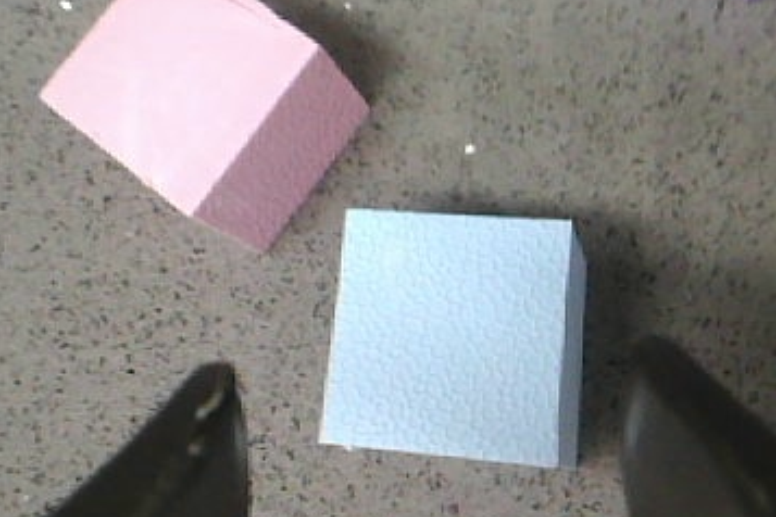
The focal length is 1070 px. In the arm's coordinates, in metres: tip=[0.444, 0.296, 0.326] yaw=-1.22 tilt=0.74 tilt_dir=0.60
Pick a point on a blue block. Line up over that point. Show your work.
Blue block: at (461, 307)
Where the gripper would land: (612, 492)
Gap right in the image ≈ -0.027 m
Gap up in the image ≈ 0.042 m
Image right, in the arm's axes = (cos(yaw), sin(yaw)) = (cos(-1.22), sin(-1.22)) = (0.344, -0.939)
Image up, in the arm's axes = (-sin(yaw), cos(yaw)) = (0.939, 0.344)
Move = gap right · image right + gap up · image up = -0.027 · (0.344, -0.939) + 0.042 · (0.939, 0.344) = (0.030, 0.040) m
Target = tip + move = (0.444, 0.296) + (0.030, 0.040) = (0.474, 0.336) m
Distance to move = √(0.030² + 0.040²) = 0.050 m
Lined up before the move (within 0.02 m)? 0.050 ≥ 0.02, so no
